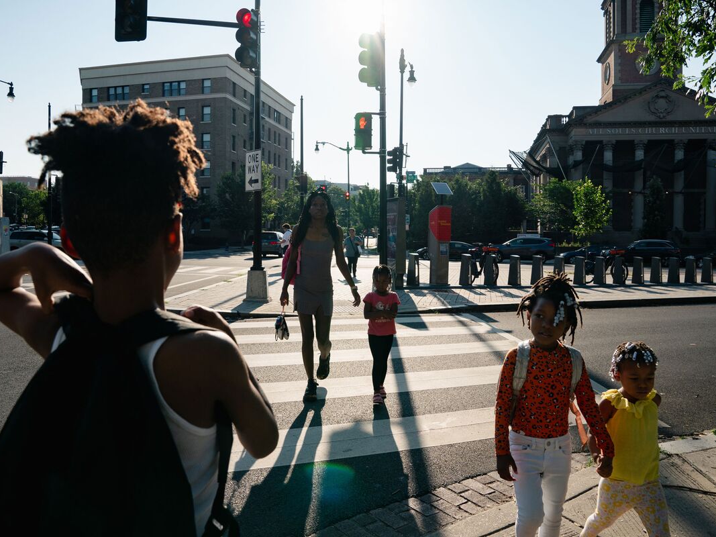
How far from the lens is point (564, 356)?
282cm

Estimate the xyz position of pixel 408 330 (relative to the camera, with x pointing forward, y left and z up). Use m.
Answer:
(10.18, -0.85, -1.05)

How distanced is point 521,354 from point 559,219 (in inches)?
1851

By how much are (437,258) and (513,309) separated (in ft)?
17.9

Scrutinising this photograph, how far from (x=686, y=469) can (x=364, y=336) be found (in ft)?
19.1

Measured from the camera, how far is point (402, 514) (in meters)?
3.58

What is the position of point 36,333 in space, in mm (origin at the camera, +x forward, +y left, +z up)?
(1589, 841, -171)

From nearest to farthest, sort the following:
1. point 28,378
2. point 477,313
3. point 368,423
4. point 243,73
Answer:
point 368,423 < point 28,378 < point 477,313 < point 243,73

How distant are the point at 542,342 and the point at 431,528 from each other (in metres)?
1.36

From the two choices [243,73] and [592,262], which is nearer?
[592,262]

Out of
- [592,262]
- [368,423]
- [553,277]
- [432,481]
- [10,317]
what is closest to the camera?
[10,317]

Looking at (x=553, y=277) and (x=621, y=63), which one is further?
(x=621, y=63)

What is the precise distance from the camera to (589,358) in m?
8.09

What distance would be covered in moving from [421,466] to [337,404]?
5.47ft

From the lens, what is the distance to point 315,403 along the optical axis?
590 centimetres

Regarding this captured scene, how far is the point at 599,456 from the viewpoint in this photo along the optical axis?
2.78 metres

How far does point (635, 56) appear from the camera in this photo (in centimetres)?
5542

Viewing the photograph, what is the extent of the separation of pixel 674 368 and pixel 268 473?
227 inches

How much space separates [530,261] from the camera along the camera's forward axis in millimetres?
36597

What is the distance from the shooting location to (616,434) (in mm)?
2859

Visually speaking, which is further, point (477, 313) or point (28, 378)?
point (477, 313)

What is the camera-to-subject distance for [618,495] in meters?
2.82

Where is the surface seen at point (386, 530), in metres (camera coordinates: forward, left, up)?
(3.37, -0.16, -1.47)
